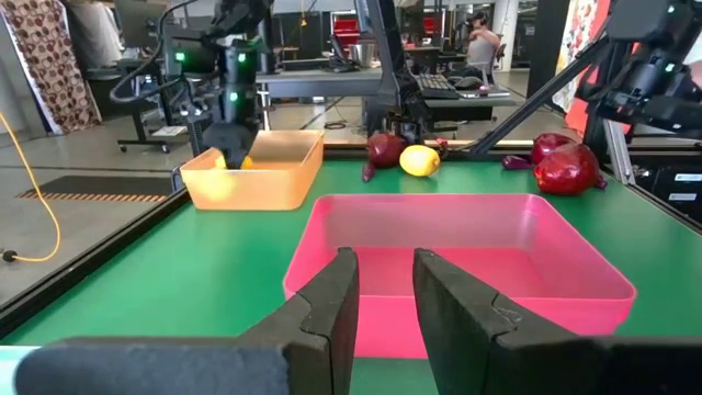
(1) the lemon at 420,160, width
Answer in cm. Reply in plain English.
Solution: I'd put it at 7.4cm.
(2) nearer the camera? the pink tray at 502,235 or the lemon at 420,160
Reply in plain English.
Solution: The pink tray is nearer.
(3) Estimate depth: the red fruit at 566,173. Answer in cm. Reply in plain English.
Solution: Estimated at 54.7cm.
